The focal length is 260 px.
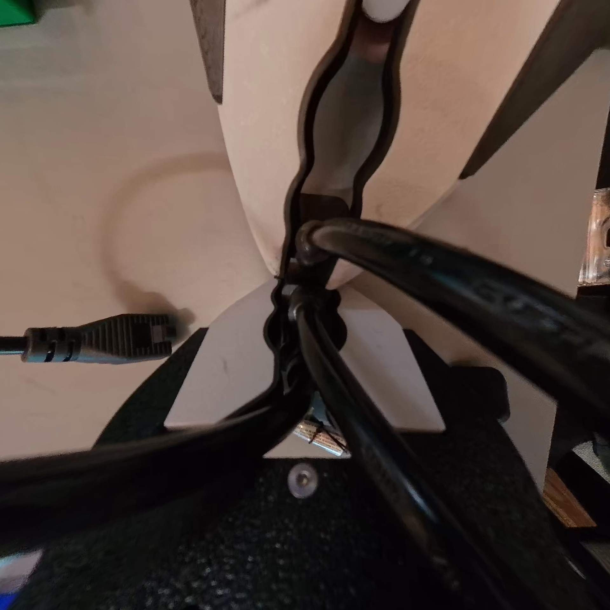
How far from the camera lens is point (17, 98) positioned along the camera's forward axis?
0.140 meters

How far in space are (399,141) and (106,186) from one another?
170 mm

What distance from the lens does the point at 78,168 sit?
150 millimetres

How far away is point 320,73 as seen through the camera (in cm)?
6.2

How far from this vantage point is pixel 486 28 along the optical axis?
0.053 metres

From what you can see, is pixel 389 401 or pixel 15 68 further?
pixel 15 68

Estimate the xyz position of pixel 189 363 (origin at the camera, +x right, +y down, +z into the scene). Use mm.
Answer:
(-36, 18, 79)

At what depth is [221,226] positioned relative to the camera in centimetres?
16.1

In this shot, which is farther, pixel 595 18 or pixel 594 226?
pixel 594 226

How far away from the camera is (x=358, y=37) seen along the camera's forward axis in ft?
0.295

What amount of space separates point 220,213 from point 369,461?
0.503 ft

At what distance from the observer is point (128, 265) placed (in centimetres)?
16.6

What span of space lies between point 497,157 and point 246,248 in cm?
16.1

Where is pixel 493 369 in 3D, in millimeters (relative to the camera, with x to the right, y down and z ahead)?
(116, 40, 157)

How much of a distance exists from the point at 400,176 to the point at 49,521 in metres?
0.095

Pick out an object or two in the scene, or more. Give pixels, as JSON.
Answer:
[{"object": "thick black cord", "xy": [462, 280]}, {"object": "loose black cord connector", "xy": [108, 340]}]

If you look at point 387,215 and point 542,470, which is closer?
point 387,215

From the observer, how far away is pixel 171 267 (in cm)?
16.7
